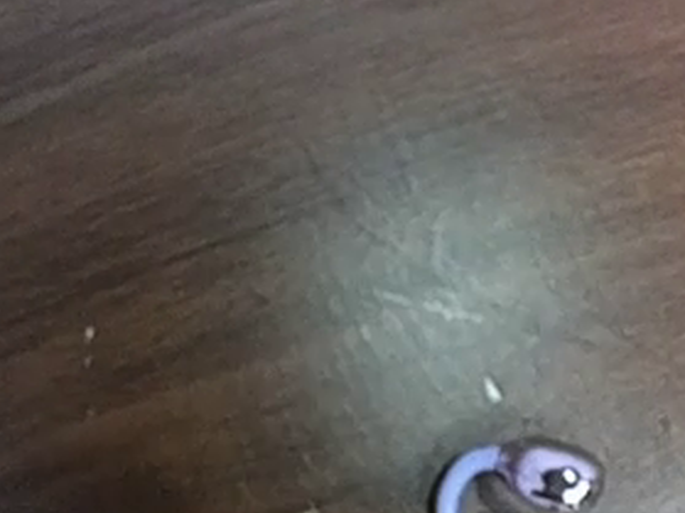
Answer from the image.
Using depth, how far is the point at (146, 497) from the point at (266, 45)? 3.4 in
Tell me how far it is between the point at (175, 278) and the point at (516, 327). 2.4 in
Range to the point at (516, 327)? 5.8 in
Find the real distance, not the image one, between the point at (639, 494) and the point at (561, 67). 3.3 in
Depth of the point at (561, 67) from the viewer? 6.2 in
